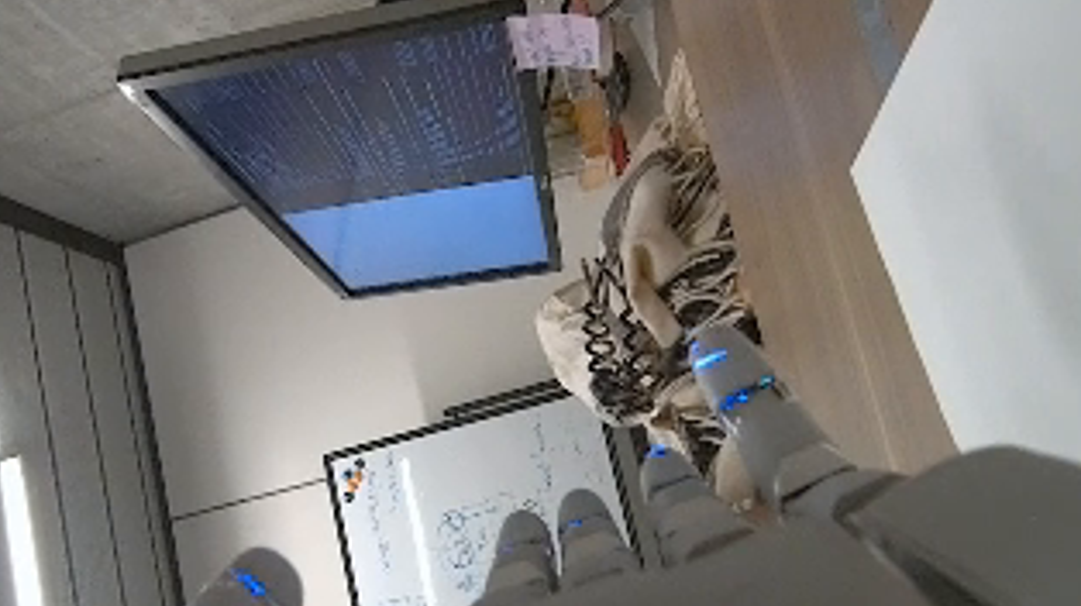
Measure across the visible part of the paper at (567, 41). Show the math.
Physical size ≈ 7.7 cm
Edge pixels: (511, 41), (600, 41)
Size in pixels = 600 − 511 = 89 px
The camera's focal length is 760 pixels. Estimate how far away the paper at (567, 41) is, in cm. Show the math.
Depth = focal length × physical size / size in pixels = 760 × 7.7 / 89 = 65.8 cm
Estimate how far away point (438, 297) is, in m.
2.364
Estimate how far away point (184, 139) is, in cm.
77.1
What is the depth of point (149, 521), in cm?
240.1
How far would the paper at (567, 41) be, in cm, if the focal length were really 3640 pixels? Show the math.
Depth = focal length × physical size / size in pixels = 3640 × 7.7 / 89 = 314.9 cm
